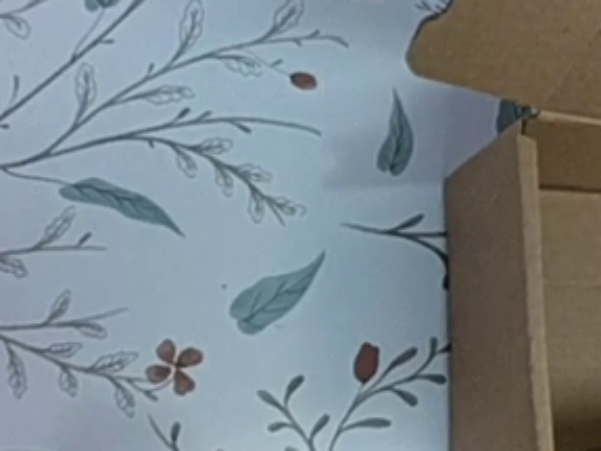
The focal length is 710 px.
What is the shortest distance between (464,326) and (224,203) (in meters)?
0.077

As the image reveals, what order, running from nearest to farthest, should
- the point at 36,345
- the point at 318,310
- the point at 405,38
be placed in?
1. the point at 36,345
2. the point at 318,310
3. the point at 405,38

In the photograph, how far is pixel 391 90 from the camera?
217mm

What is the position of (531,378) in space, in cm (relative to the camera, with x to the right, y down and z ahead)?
(5.3, 3.7, 15.9)

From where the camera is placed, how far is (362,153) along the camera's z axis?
0.694 feet

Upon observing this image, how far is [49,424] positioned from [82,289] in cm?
3.8

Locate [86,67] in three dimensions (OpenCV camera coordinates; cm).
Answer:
(-6.2, -4.4, 19.4)

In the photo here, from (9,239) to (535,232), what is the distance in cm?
13.6

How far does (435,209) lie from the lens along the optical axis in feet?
0.704

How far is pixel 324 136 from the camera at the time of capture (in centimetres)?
20.9

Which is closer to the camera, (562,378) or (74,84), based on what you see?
(74,84)

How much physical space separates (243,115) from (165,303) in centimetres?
5.8

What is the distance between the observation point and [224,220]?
198mm

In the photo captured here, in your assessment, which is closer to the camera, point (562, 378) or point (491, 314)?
point (491, 314)

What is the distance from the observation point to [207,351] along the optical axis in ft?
0.630

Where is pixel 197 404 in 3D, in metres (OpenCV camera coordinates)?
(-0.028, 0.048, 0.189)

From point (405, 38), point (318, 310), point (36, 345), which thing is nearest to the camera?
point (36, 345)

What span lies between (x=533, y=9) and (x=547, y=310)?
0.377 ft

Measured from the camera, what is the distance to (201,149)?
0.654ft

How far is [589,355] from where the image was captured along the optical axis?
220 mm

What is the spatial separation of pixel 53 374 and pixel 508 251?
0.403 feet

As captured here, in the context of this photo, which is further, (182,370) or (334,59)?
(334,59)

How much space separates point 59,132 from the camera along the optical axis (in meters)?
0.190
